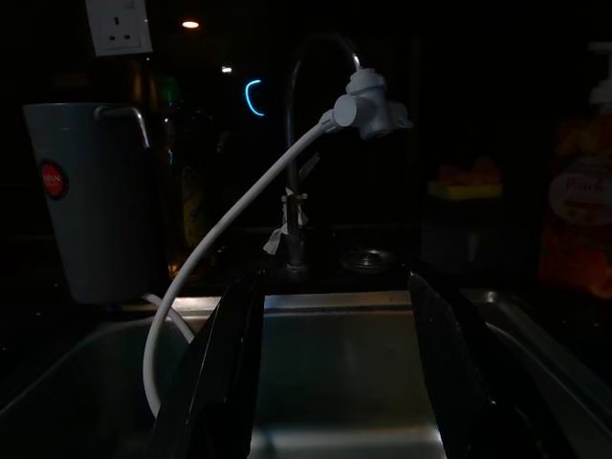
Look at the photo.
The spot at pixel (245, 329) is at a depth of 7.9 cm.
The real-world distance between the spot at pixel (194, 238) and the spot at pixel (327, 385) is approximately 26.5 cm.
For the spot at pixel (99, 152) versus the spot at pixel (327, 385), the deeper object is the spot at pixel (327, 385).
